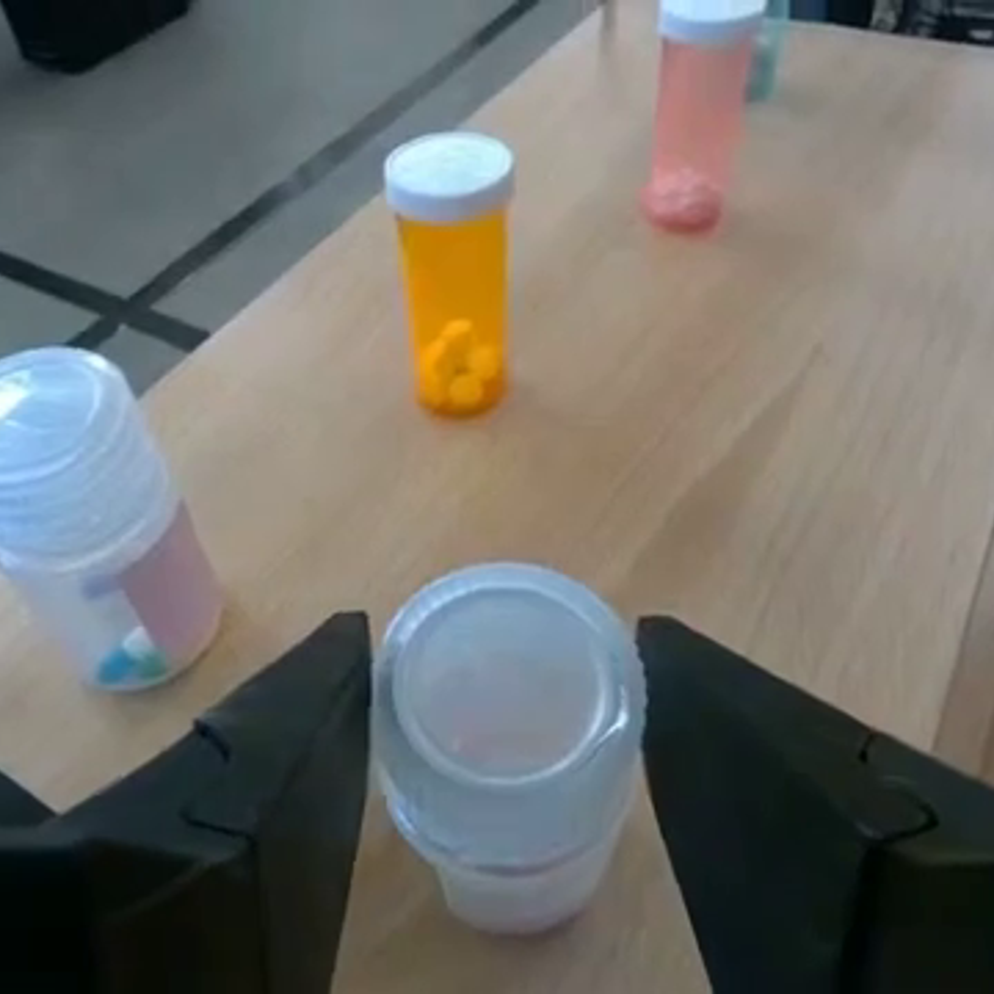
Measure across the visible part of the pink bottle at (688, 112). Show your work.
Actual span ≈ 2.3 cm
Opposite edges: (658, 110), (741, 118)
Span in pixels = √((741 - 658)² + (118 - 110)²) = 83 px
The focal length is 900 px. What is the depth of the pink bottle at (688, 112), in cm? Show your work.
Distance = focal length × actual span / span in pixels = 900 × 2.3 / 83 = 24.9 cm
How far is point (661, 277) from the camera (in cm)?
25.0
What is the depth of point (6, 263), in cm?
213.1
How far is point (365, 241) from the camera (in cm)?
27.5
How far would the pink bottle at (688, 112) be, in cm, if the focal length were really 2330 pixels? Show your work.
Distance = focal length × actual span / span in pixels = 2330 × 2.3 / 83 = 64.6 cm
